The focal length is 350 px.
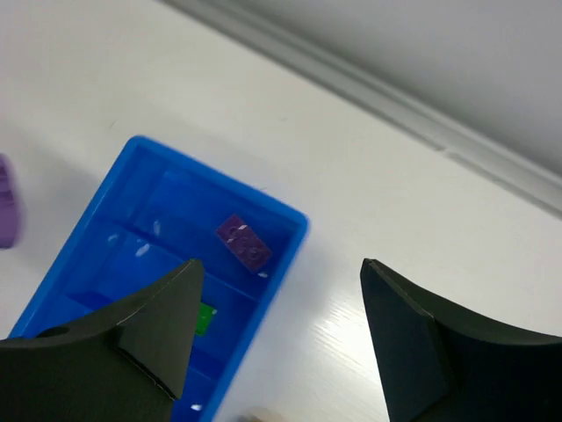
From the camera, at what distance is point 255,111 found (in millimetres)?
430

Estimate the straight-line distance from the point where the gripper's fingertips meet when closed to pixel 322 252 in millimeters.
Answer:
251

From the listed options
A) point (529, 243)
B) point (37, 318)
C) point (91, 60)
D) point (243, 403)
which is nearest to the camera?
point (37, 318)

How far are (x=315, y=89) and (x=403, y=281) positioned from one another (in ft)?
1.212

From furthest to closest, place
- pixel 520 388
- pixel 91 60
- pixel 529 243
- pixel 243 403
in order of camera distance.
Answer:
pixel 91 60 → pixel 529 243 → pixel 243 403 → pixel 520 388

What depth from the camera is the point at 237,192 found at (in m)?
0.328

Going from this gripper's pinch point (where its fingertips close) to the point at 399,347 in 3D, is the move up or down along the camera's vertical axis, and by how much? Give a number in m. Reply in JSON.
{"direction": "down", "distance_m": 0.017}

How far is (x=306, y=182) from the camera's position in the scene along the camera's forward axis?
411 millimetres

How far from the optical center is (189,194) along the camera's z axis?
1.338 feet

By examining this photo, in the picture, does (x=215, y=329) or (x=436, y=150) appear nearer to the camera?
(x=215, y=329)

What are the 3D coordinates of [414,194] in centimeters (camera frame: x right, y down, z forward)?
(15.0, -2.4, 40.6)

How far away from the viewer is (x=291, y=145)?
1.379ft

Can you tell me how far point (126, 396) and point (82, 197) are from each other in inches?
15.81

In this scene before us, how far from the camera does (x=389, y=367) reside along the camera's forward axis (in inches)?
4.35

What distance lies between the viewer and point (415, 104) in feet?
1.431

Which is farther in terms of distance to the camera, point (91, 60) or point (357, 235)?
point (91, 60)

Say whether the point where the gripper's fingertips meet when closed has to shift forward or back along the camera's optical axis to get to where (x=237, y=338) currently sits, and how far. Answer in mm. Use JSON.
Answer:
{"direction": "forward", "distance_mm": 226}

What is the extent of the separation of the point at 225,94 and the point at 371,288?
370mm

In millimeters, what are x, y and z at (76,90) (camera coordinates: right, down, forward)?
(-272, -161, 440)

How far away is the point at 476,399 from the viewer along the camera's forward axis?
0.203 ft

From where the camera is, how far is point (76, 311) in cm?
36.9

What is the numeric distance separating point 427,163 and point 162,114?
0.331m

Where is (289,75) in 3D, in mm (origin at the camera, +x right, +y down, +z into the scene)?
(2, -178, 438)

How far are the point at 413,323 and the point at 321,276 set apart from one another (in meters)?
0.304

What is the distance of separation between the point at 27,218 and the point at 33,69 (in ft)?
0.655

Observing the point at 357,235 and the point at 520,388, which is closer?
the point at 520,388

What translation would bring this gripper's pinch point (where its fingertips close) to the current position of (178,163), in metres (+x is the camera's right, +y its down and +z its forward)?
(-0.102, -0.071, 0.183)
